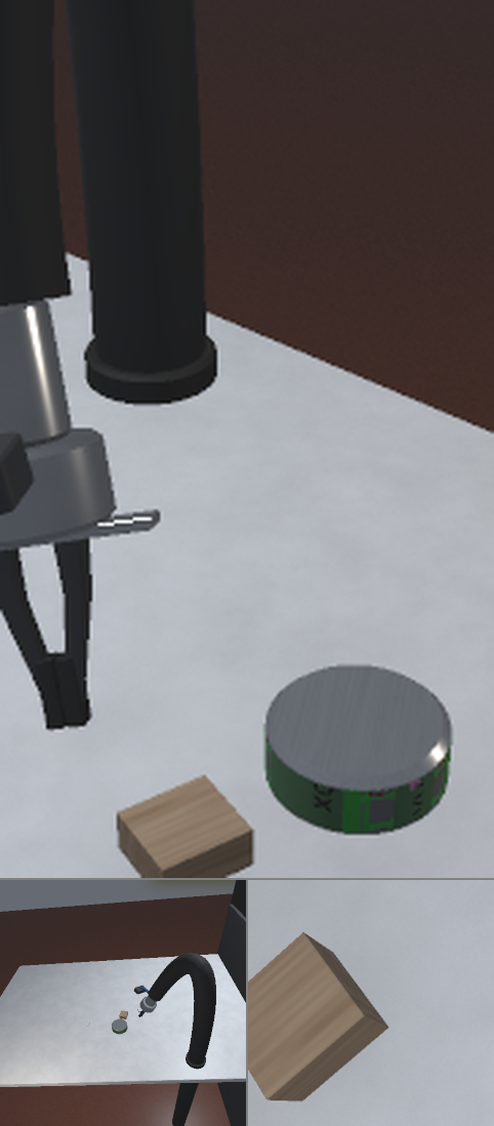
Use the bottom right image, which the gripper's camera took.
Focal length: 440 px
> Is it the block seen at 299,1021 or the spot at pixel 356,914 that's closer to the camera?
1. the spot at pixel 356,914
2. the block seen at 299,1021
2.
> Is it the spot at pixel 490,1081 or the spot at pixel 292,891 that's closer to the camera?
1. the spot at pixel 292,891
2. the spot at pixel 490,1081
2.
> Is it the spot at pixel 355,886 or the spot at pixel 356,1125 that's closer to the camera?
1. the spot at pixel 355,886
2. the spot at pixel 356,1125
2.
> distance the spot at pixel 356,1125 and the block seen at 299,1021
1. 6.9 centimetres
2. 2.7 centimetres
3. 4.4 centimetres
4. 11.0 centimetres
3.
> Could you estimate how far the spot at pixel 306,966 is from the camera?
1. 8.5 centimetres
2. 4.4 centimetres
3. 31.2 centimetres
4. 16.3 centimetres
4.
